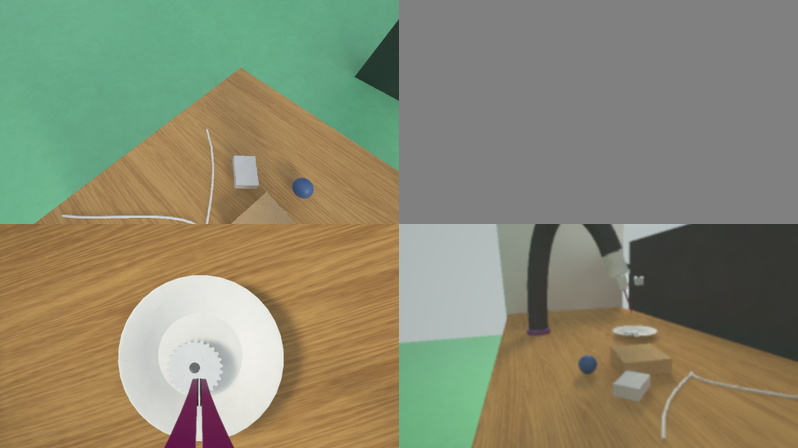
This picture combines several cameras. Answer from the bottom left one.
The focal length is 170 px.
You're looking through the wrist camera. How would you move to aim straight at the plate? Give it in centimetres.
right 1.4; up 1.6
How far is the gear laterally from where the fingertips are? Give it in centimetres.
left 0.9
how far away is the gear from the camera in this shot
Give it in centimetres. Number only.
16.2
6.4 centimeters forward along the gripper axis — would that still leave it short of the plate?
yes
